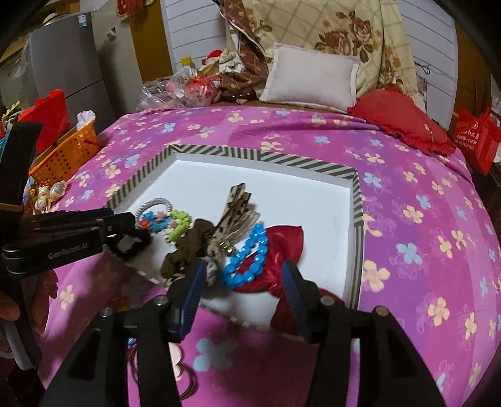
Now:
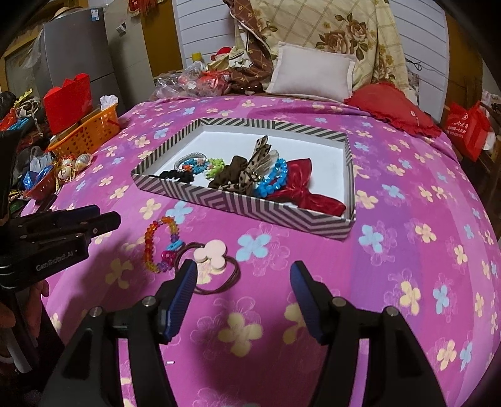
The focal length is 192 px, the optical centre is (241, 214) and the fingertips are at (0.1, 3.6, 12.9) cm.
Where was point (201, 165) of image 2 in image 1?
[162, 221]
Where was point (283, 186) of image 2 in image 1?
[259, 276]
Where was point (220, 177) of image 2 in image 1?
[174, 256]
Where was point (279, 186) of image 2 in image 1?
[253, 276]
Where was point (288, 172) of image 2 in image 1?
[268, 248]
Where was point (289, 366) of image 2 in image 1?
out of view
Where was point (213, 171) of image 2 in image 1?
[174, 232]
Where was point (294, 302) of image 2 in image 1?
out of view
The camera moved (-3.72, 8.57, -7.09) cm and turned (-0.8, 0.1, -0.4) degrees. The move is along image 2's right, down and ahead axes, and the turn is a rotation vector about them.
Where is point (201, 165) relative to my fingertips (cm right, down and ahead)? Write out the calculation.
Match in image 1: (162, 221)
Lens distortion: small
Without the rotation = (162, 221) rotated by (0.8, -0.1, 0.4) degrees = (162, 218)
Disparity in y = 218 − 165 = 53 px
Pixels from centre = 218 − 214 = 4 px
Depth = (focal length × move down − pixels from centre × move ahead) / disparity = (192 × 8.57 − 4 × (-7.09)) / 53 = (1645.44 − (-28.36)) / 53 = 1673.8 / 53 = 31.6 cm
Right of the camera ≈ -6.9 cm
Down from the camera ≈ -8.4 cm
From the fingertips = (right, down, depth) − fingertips = (-6.9, -8.4, 31.6) − (0.1, 3.6, 12.9) = (-7.0, -12.0, 18.7) cm
Is that point where the fingertips would close? no
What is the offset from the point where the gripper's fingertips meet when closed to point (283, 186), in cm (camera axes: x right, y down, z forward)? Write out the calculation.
Match in image 1: (259, 276)
Lens distortion: small
Without the rotation = (259, 276) rotated by (0.8, -0.1, 0.4) degrees = (258, 273)
Disparity in y = 273 − 186 = 87 px
Pixels from centre = 273 − 214 = 59 px
Depth = (focal length × move down − pixels from centre × move ahead) / disparity = (192 × 8.57 − 59 × (-7.09)) / 87 = (1645.44 − (-418.31)) / 87 = 2063.75 / 87 = 23.7 cm
Right of the camera = (x − centre x) × depth / focal length = (283 − 241) × 23.7 / 192 = 5.2 cm
Down from the camera = (y − centre y) × depth / focal length = (186 − 214) × 23.7 / 192 = -3.5 cm
From the fingertips = (right, down, depth) − fingertips = (5.2, -3.5, 23.7) − (0.1, 3.6, 12.9) = (5.1, -7.1, 10.8) cm
Is that point where the fingertips would close? no
